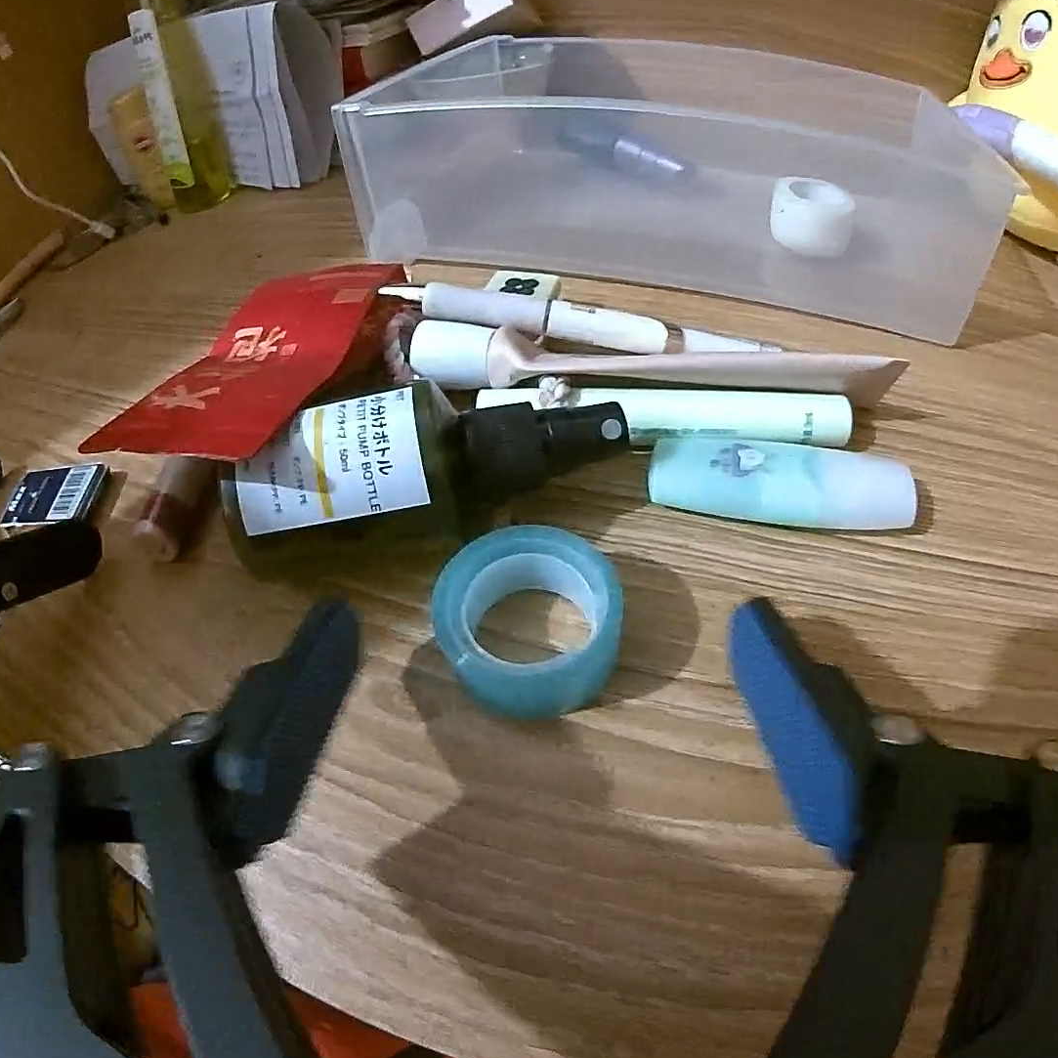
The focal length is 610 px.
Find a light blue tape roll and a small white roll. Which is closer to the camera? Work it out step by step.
Light blue tape roll: pixel (524, 686), depth ≈ 11.1 cm
Small white roll: pixel (812, 217), depth ≈ 18.2 cm
Comparison: 11.1 < 18.2
Closer to the camera: light blue tape roll
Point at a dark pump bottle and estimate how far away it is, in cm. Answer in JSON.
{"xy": [358, 481], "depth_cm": 12.2}
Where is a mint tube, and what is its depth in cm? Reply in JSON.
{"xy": [778, 481], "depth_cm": 14.2}
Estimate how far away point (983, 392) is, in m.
0.18
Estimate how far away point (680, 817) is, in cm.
10.2
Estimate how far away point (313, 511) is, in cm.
12.1
